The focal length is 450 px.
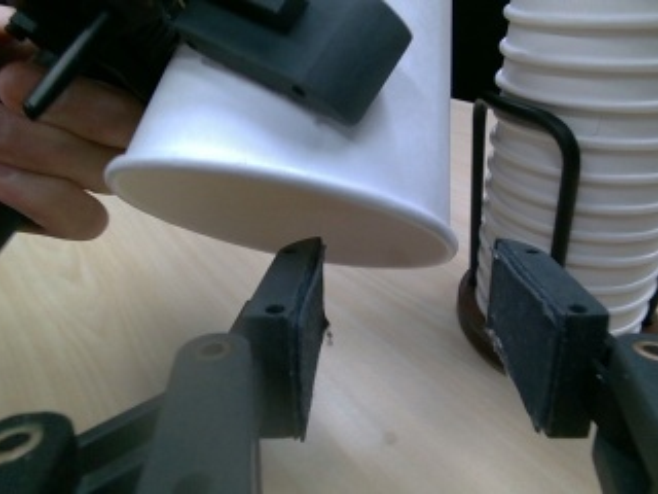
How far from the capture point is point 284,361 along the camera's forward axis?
0.073m

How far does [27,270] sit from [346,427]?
0.274 metres

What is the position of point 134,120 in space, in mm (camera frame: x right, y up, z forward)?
(-58, 38, 139)

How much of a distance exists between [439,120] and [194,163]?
5.5 centimetres

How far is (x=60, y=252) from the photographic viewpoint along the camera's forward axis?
362mm

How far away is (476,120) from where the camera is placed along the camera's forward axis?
0.685ft

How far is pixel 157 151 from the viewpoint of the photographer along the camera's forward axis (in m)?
0.088

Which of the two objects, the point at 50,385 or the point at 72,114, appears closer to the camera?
the point at 72,114

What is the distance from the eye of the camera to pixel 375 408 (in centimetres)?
21.0

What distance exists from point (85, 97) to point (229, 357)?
0.321 ft

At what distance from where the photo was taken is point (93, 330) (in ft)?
0.915

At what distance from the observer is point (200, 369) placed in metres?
0.066

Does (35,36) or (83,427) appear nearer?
(35,36)

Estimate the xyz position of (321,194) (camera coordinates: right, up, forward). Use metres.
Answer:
(-0.001, 0.010, 0.087)

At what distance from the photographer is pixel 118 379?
9.60 inches

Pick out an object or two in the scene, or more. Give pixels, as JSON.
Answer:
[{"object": "dark wire holder", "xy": [566, 175]}]

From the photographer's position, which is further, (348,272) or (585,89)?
(348,272)

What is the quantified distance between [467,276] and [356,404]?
0.338ft
